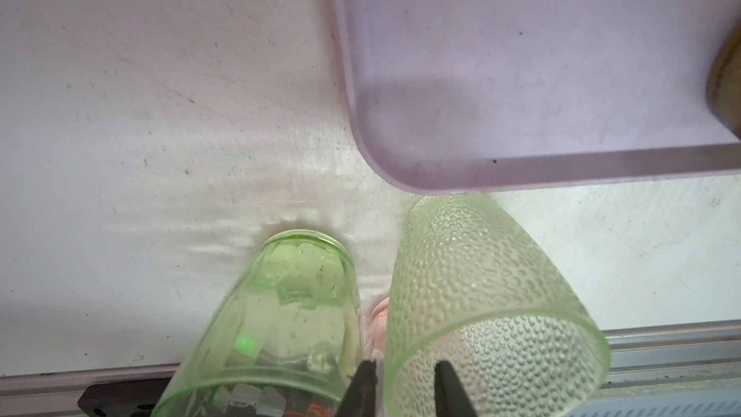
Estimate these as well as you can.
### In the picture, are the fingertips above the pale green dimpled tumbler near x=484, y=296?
No.

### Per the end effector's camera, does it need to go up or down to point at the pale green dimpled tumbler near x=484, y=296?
Up.

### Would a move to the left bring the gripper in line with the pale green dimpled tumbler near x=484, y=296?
No.

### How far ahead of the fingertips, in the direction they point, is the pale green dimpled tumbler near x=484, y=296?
0.8 centimeters.

